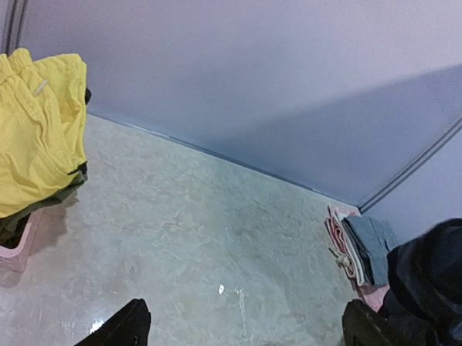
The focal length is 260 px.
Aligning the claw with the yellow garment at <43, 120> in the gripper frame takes 23.9 cm left and 5.1 cm up.
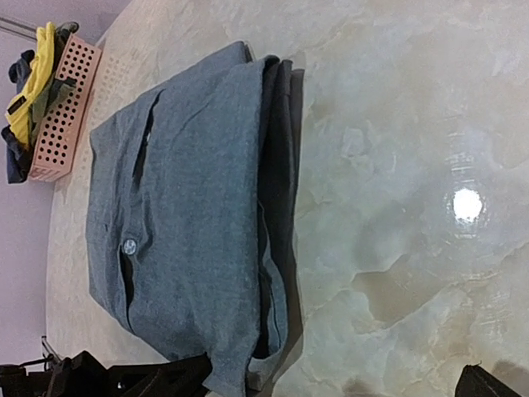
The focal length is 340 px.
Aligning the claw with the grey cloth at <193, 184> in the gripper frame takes 7.2 cm left and 2.3 cm up.
